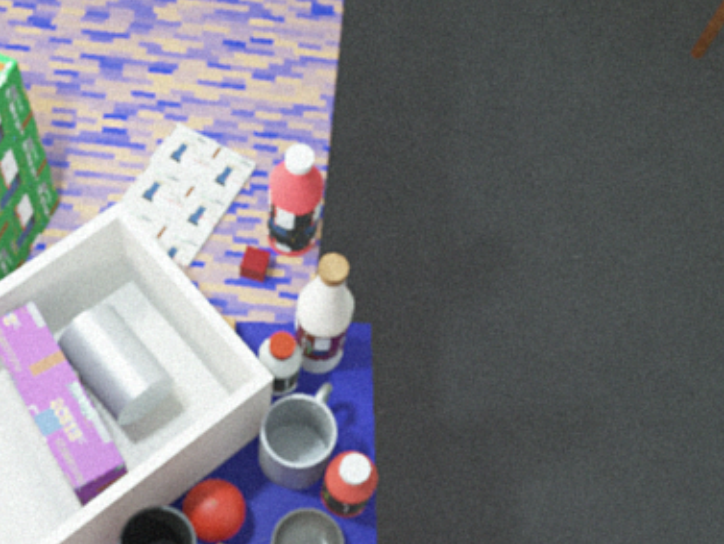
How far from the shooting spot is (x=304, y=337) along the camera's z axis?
1213 mm

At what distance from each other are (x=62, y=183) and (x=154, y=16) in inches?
11.15

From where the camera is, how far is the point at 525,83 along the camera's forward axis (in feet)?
7.67

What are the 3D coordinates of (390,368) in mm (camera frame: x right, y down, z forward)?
(54, 180, 2024)

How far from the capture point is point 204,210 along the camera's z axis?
1360 mm

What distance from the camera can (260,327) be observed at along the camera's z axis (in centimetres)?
131.1

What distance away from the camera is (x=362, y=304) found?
6.802 ft

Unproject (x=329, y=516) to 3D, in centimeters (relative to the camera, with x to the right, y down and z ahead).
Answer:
(-3.7, 27.4, 119.6)

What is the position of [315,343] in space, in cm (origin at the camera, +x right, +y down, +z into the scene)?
(-5.2, 8.0, 120.9)

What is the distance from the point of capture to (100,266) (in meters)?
1.23

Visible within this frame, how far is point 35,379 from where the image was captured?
3.562 feet

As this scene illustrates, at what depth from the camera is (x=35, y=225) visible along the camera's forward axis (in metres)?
1.30

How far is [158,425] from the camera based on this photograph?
1241 millimetres
